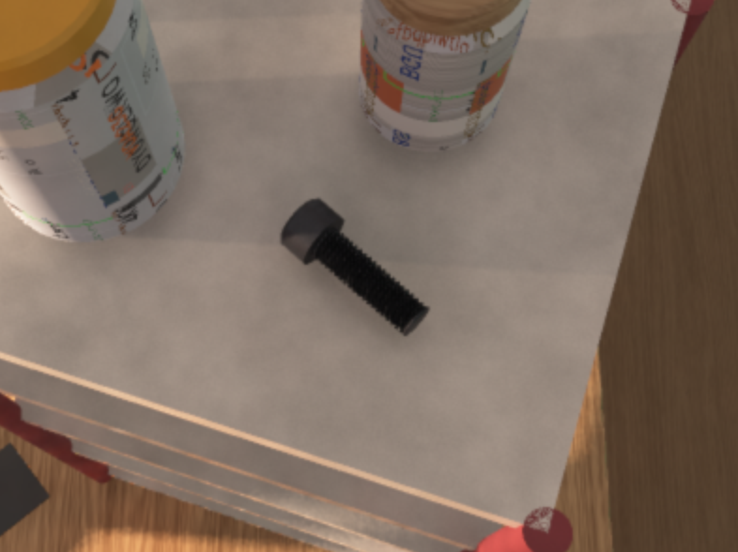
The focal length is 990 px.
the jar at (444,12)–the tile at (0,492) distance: 765 millimeters.
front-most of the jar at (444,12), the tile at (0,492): The jar.
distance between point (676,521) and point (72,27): 1625 millimeters.
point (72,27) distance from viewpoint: 299 millimeters.
